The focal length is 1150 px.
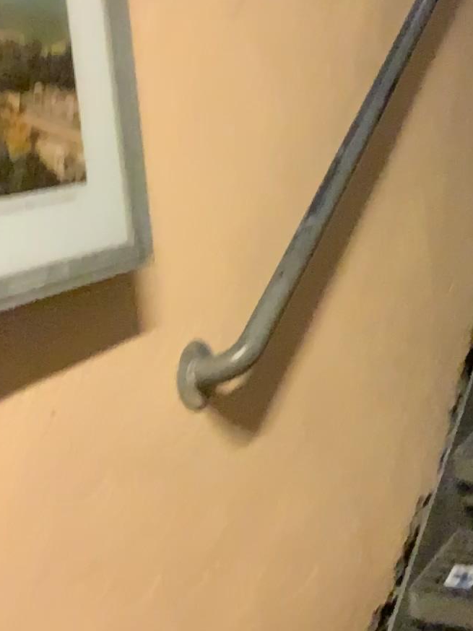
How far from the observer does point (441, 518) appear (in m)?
2.32

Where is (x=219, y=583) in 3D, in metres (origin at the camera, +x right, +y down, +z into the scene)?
(-0.02, 0.40, 1.74)

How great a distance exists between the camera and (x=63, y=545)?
1.43 meters

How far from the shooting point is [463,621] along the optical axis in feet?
6.74

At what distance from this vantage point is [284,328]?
6.09 feet

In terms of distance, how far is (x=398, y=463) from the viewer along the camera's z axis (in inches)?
90.3

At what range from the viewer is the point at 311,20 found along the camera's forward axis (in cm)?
195

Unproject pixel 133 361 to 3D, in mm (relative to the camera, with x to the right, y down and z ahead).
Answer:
(-135, 60, 1533)

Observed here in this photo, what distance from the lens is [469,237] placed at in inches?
102

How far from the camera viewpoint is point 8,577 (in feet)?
4.43

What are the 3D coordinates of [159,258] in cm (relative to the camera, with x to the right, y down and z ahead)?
(-10, -8, 157)

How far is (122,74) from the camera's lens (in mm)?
1379
